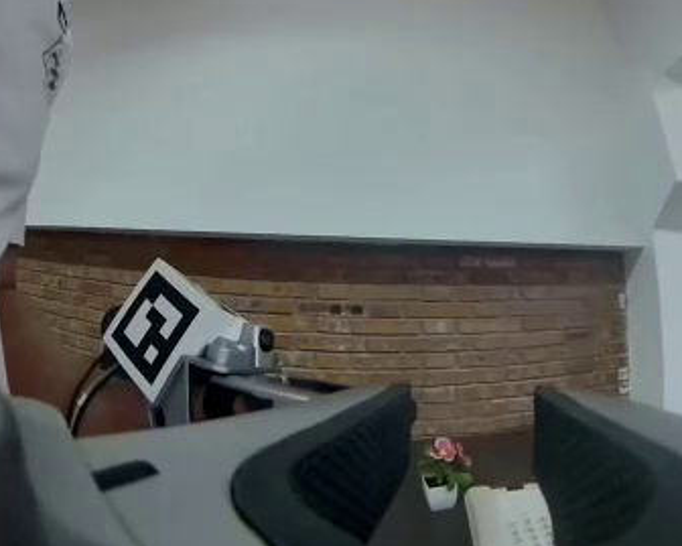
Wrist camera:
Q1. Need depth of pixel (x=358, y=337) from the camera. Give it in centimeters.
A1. 106.5 centimeters

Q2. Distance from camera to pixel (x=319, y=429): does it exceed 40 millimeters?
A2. yes

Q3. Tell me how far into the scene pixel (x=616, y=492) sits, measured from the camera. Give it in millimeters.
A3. 41 millimeters

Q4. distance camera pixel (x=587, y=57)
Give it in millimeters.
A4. 841 millimeters

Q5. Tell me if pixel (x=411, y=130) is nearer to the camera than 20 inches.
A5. no

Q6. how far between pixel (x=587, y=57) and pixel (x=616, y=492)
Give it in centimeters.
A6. 160.4 centimeters

